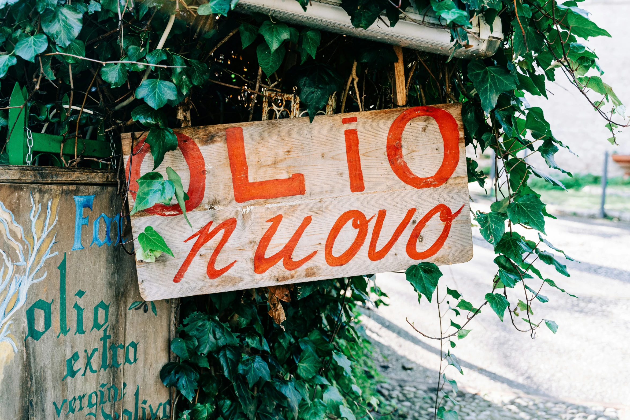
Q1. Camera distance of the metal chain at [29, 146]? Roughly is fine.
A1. I'd estimate 98 centimeters.

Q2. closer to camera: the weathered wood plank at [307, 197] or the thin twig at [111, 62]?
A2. Going with the thin twig.

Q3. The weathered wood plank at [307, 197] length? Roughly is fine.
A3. I make the weathered wood plank at [307, 197] about 67 centimeters.

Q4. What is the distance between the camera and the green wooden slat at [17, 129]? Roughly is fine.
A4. I'd estimate 96 centimeters.

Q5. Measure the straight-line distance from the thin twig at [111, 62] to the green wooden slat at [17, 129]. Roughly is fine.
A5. Just about 21 centimeters.

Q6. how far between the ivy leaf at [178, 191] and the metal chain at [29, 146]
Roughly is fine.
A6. Roughly 29 centimeters.

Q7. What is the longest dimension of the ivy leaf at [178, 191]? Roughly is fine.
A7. Looks like 12 centimeters.

